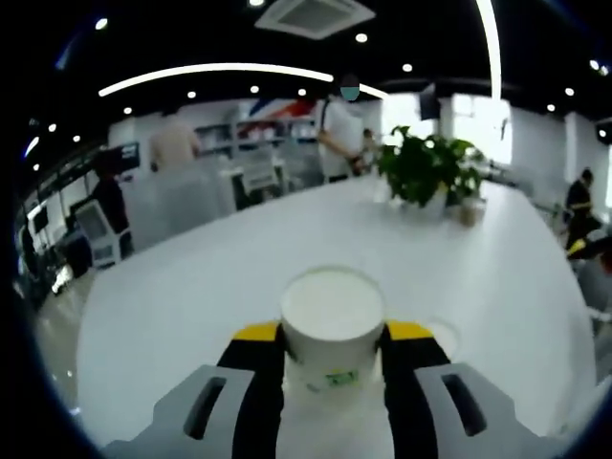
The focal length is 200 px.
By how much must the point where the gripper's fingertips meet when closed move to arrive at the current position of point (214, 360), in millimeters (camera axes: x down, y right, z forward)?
(124, -152, 86)

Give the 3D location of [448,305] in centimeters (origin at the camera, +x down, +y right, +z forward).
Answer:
(11.8, 20.4, 28.3)

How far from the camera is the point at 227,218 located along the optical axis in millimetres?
736

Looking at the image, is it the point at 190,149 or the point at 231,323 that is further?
the point at 190,149

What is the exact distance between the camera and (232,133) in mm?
4059

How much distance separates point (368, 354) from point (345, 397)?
45 millimetres

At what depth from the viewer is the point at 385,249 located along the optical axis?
1.524 ft

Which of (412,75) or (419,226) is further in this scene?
(412,75)

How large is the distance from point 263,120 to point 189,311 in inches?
212.56

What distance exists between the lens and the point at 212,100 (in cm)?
347.2

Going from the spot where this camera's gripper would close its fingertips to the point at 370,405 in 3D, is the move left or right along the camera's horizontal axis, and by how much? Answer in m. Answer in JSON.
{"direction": "right", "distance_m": 0.051}

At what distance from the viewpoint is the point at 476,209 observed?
53.4 centimetres

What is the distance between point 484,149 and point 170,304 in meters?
5.777

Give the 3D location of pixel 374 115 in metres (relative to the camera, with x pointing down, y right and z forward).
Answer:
(-3.676, 1.464, 5.343)

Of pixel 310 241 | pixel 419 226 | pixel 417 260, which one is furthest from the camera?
pixel 419 226

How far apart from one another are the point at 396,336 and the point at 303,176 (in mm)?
1816

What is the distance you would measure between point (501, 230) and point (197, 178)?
1.141 meters

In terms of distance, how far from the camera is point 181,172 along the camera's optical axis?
61.9cm

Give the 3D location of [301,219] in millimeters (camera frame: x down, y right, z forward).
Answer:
(-52, -82, 665)

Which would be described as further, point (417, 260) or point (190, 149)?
point (190, 149)

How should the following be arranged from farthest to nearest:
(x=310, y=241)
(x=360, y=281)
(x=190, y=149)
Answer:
1. (x=190, y=149)
2. (x=310, y=241)
3. (x=360, y=281)

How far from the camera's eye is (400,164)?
543 mm

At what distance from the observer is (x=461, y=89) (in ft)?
10.757

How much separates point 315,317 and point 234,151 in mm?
5125

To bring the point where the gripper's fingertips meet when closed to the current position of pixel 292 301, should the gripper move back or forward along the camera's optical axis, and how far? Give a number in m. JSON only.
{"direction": "back", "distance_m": 0.031}

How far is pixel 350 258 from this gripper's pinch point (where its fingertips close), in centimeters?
31.8

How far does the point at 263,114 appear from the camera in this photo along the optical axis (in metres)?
4.489
